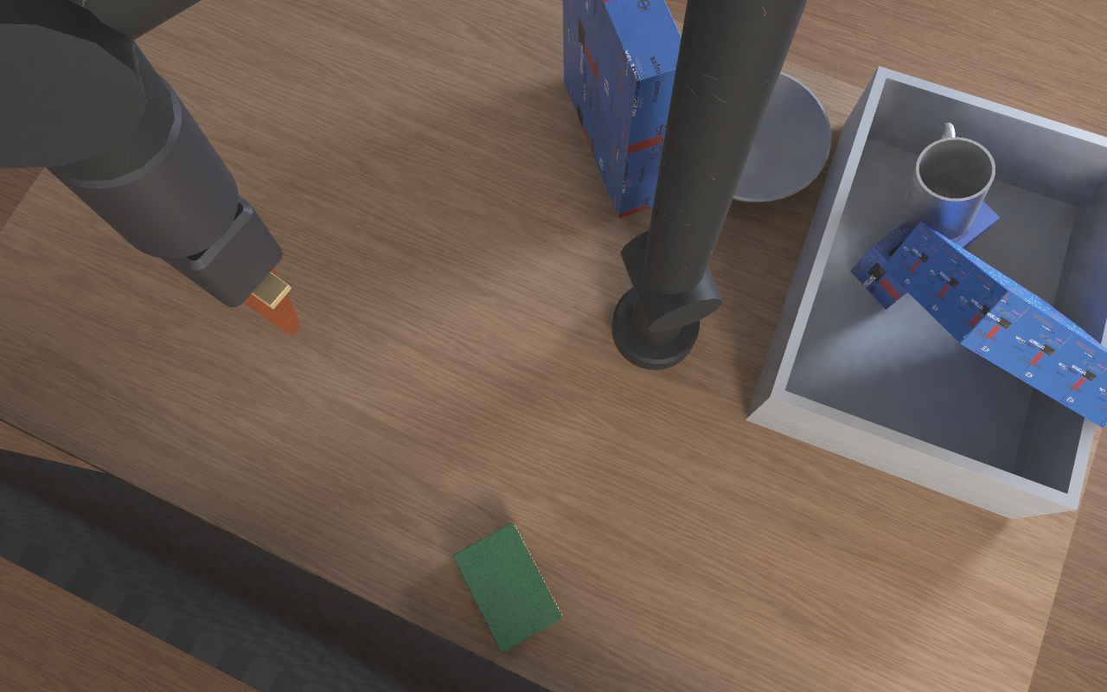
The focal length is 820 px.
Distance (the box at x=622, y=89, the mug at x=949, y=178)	387 mm
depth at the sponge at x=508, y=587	853 mm
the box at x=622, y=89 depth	778 mm
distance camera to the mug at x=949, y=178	893 mm
